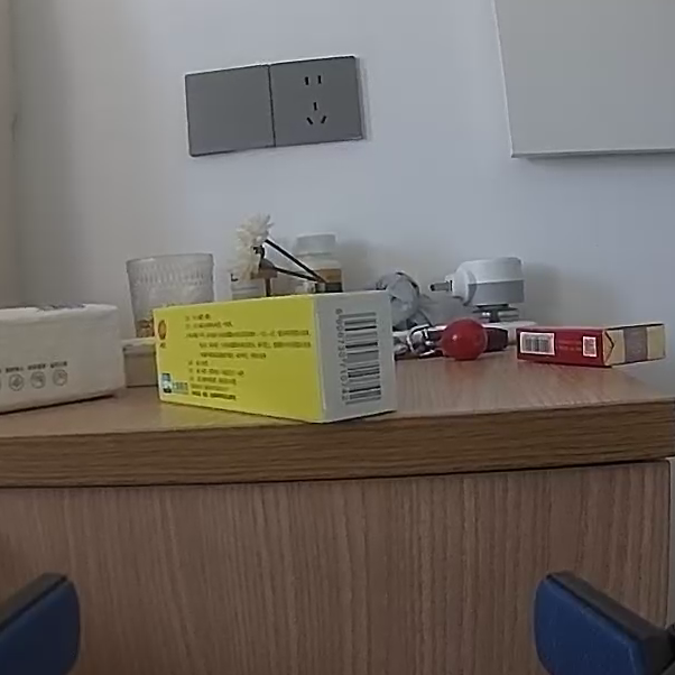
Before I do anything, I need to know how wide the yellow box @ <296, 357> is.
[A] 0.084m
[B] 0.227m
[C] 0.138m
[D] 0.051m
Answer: D
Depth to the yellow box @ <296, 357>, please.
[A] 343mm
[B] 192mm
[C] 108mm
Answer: A
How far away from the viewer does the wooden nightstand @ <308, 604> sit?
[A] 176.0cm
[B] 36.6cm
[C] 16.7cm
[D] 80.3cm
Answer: B
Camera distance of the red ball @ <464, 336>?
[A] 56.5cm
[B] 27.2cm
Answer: A
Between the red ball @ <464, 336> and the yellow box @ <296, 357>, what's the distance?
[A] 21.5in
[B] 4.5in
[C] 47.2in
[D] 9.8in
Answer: D
